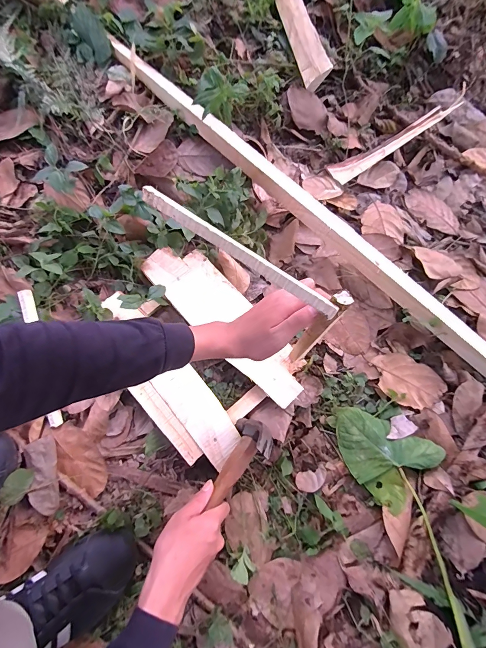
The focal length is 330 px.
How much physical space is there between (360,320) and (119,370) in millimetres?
438

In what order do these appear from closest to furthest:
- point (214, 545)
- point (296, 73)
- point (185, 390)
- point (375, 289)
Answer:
1. point (214, 545)
2. point (185, 390)
3. point (375, 289)
4. point (296, 73)

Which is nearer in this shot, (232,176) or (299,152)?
(232,176)

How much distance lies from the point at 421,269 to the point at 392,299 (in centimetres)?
10.9

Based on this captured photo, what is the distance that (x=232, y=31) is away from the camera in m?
0.71

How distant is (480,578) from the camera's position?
0.48 metres

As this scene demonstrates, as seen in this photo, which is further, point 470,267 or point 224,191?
point 470,267

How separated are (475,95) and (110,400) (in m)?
1.00

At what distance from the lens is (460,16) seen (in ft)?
2.23

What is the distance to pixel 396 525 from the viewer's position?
0.50 meters

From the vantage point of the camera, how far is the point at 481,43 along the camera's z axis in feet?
2.42

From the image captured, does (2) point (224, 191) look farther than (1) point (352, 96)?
No

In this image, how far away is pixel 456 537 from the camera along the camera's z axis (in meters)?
0.50

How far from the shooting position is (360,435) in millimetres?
549

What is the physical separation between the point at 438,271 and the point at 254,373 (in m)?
0.39

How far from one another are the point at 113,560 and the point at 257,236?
22.88 inches

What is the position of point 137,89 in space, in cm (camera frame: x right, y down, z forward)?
(-21.0, -45.9, 63.4)

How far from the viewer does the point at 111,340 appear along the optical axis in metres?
0.34

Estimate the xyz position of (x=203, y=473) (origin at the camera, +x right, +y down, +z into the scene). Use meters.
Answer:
(-0.067, 0.245, 0.542)

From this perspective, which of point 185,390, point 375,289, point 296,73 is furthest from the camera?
point 296,73

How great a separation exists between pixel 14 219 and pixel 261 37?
0.63 meters

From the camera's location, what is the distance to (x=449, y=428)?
1.856ft

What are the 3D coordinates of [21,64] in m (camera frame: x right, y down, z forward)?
(-0.423, -0.493, 0.601)
